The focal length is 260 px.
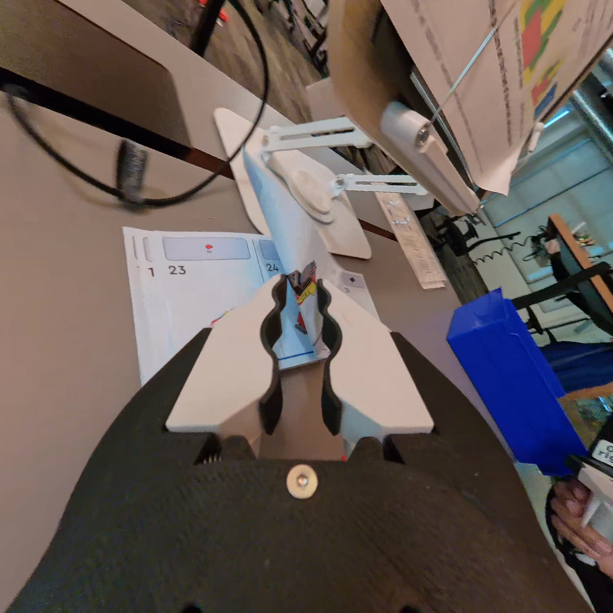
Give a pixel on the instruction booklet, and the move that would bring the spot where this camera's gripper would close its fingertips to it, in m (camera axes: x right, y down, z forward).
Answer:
(195, 291), offset (-0.069, 0.005, 0.007)

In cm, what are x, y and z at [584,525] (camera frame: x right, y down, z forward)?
(29.7, 23.5, 27.5)

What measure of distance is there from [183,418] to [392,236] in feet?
1.725

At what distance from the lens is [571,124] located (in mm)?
4943

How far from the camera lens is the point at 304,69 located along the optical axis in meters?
3.177

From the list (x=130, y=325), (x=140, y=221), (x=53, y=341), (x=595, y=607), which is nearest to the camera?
(x=53, y=341)

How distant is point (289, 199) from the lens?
6.56 inches

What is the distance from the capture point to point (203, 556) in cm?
4.1

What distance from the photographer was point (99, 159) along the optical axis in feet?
0.522

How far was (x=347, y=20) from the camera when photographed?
104 mm

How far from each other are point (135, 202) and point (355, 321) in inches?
6.01

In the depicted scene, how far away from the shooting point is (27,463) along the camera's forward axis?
0.306 feet

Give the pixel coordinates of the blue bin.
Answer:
[507,381]

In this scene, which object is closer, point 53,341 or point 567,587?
point 567,587

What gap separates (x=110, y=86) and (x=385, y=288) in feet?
1.163

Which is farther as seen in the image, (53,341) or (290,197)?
(290,197)

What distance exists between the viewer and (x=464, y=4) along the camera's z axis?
0.118m

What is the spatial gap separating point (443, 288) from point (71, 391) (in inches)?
27.02

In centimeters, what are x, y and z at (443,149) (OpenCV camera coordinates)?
(9.3, -10.6, 17.4)
